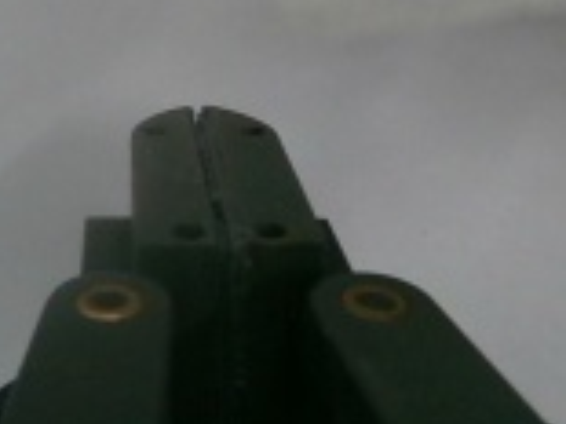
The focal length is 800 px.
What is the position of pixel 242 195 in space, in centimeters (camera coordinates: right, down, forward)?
(-0.5, -0.2, 8.7)

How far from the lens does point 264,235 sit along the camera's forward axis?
0.083 meters

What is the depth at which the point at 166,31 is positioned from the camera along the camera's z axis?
141 mm

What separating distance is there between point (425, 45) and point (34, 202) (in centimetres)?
8.0

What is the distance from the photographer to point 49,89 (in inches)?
5.08

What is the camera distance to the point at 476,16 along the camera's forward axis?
0.163 m

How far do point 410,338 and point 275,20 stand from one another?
0.092m

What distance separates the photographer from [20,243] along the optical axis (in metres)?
0.117

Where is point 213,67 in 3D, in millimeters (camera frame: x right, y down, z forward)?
(-12, -26, 140)

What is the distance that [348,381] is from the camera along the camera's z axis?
66 mm

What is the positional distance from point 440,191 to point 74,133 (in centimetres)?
6.2

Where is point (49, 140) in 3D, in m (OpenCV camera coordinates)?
(-0.038, -0.011, 0.125)

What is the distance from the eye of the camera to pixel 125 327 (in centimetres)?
6.8

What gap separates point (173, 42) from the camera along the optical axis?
14.0 centimetres

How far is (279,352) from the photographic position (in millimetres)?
81

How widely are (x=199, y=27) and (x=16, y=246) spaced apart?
5.4 cm

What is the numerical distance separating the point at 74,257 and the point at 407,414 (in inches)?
2.74

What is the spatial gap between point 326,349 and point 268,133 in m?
0.040
